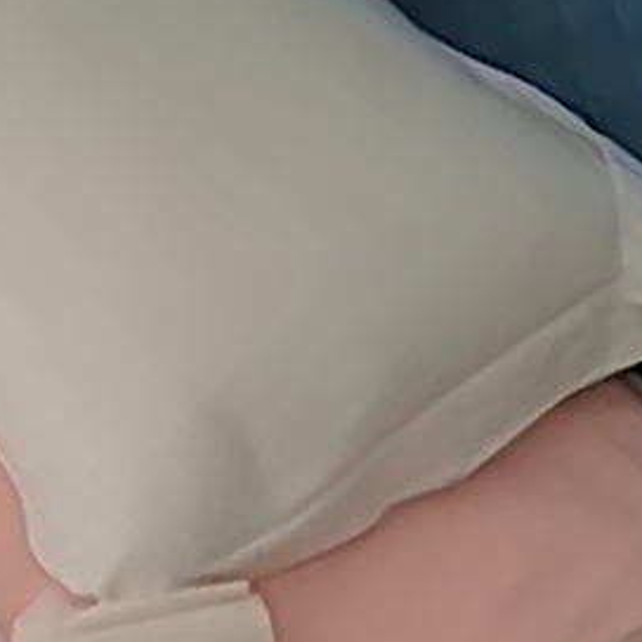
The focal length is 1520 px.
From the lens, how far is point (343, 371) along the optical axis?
79.8cm

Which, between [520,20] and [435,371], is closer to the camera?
[435,371]

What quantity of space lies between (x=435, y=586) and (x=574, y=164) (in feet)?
0.795

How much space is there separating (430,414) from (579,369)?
0.313ft

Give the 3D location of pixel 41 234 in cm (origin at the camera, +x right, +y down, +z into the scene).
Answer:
(-17.3, -5.3, 93.1)

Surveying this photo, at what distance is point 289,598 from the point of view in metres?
0.812

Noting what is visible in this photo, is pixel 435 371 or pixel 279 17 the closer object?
pixel 435 371

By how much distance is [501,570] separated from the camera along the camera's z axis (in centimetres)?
82.6

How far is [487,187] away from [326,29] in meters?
0.144

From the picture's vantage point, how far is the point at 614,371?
872 mm

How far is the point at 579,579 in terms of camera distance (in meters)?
0.826

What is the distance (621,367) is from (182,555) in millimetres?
274

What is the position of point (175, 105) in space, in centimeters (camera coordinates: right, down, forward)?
(-8.7, -12.9, 90.8)

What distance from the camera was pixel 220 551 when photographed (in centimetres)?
78.2

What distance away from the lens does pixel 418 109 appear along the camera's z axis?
2.849ft

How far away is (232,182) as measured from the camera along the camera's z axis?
2.893 feet

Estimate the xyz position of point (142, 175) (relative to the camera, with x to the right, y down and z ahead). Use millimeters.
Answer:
(-107, -88, 914)

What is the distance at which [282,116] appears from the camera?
88.0 centimetres

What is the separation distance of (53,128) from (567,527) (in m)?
0.383

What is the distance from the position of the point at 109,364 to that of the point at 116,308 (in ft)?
0.114
